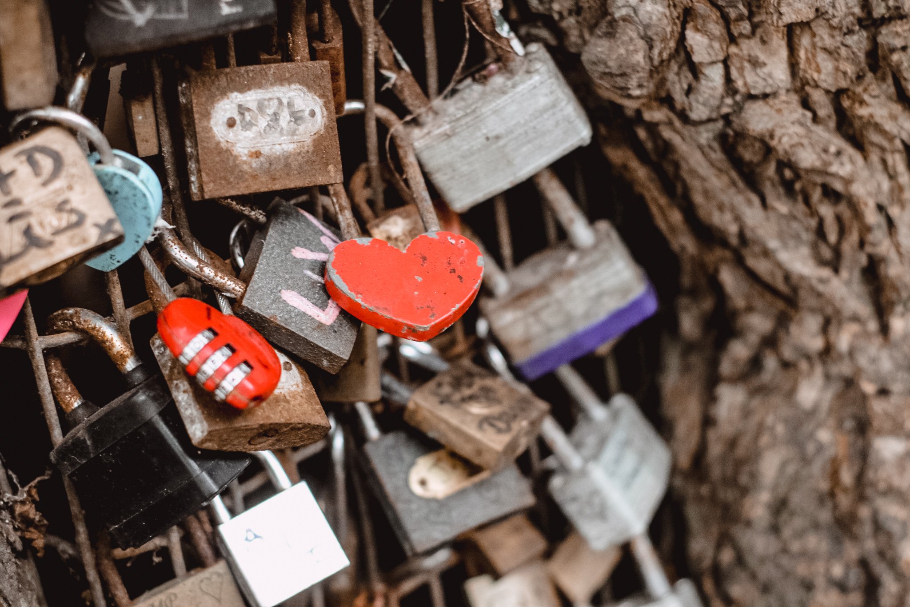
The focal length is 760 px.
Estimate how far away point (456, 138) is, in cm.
24.9
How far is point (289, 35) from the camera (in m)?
0.226
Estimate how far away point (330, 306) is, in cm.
21.8
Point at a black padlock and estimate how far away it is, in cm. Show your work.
Pixel: (133, 446)
Opposite edges: (62, 309), (173, 524)
Span in pixels = sqrt((173 - 62)**2 + (524 - 309)**2) = 242 px
True span ~ 6.8 cm
Depth = focal length * true span / span in pixels = 760 * 6.8 / 242 = 21.4 cm
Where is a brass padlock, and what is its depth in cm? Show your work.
Pixel: (229, 421)
Opposite edges: (143, 258), (289, 445)
Span in pixels = sqrt((289 - 143)**2 + (445 - 258)**2) = 237 px
True span ~ 6.5 cm
Depth = focal length * true span / span in pixels = 760 * 6.5 / 237 = 20.8 cm
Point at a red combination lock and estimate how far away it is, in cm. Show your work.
Pixel: (220, 352)
Opposite edges: (164, 308), (271, 392)
Span in pixels = sqrt((271 - 164)**2 + (392 - 308)**2) = 136 px
True span ~ 3.5 cm
Depth = focal length * true span / span in pixels = 760 * 3.5 / 136 = 19.6 cm
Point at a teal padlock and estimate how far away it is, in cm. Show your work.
Pixel: (127, 204)
Opposite edges: (122, 264), (130, 154)
Span in pixels = sqrt((130 - 122)**2 + (264 - 154)**2) = 110 px
True span ~ 2.9 cm
Depth = focal length * true span / span in pixels = 760 * 2.9 / 110 = 20.0 cm
